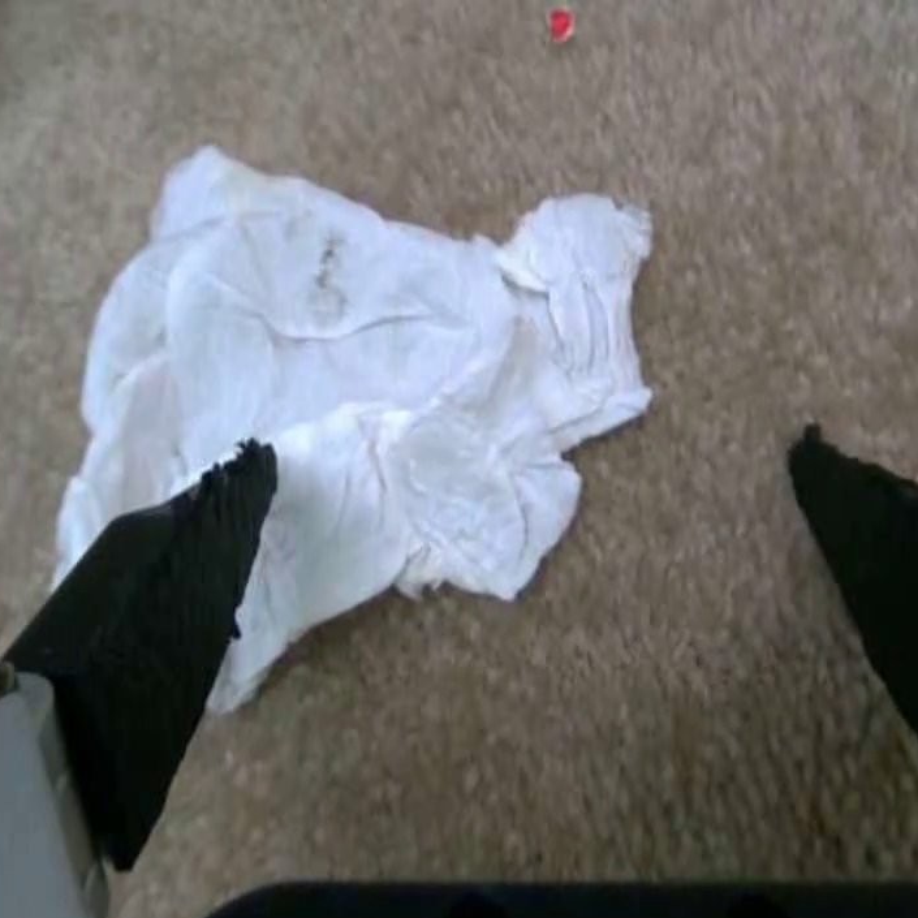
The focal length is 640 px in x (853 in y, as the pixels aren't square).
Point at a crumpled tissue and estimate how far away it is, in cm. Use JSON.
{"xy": [380, 404], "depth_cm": 12.5}
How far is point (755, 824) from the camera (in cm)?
10.2
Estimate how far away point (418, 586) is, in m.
0.118
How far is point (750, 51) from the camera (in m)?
0.137
